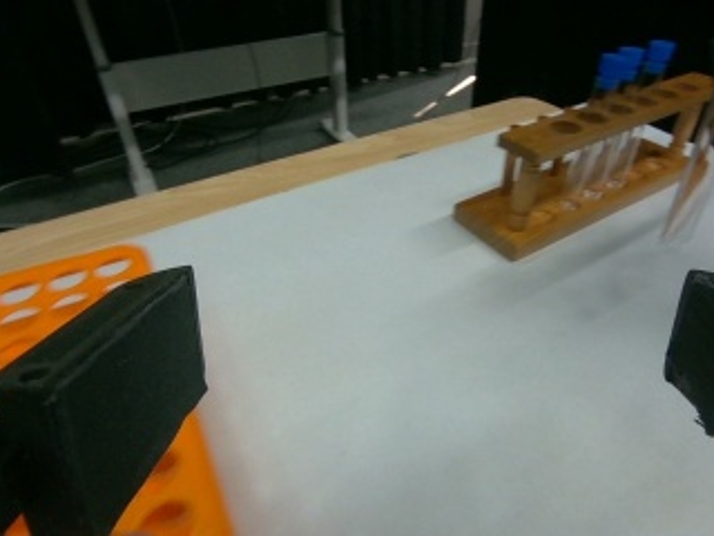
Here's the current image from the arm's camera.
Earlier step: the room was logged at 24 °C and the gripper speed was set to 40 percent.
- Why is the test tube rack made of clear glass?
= The test tube rack is actually made of wood, not glass.
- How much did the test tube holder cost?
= Can't tell from the photo.
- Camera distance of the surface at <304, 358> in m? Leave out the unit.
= 0.283
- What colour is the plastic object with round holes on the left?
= Bright orange.
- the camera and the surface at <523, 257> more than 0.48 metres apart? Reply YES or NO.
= NO.
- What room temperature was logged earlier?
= 24 °C.
